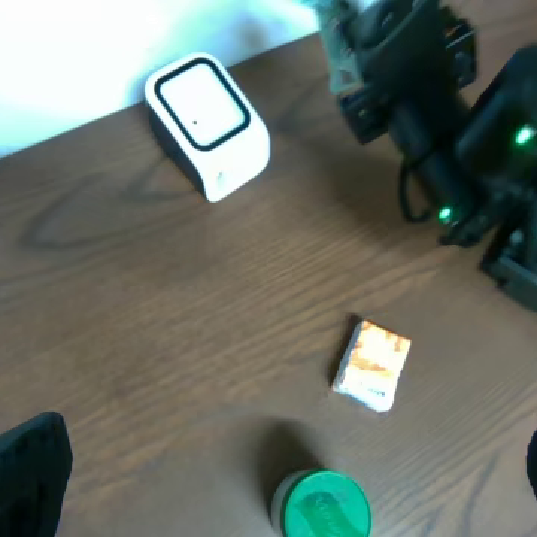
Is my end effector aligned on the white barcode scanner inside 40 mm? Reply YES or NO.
NO

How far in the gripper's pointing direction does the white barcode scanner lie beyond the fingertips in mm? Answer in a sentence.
Looking down the gripper's axis, the fingertips are behind the white barcode scanner by 422 mm.

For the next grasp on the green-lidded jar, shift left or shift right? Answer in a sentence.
The green-lidded jar is positioned to the gripper's right.

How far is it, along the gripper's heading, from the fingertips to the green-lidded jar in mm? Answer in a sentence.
The forward offset of the green-lidded jar from the gripper's fingertips along the tool axis is 175 mm.

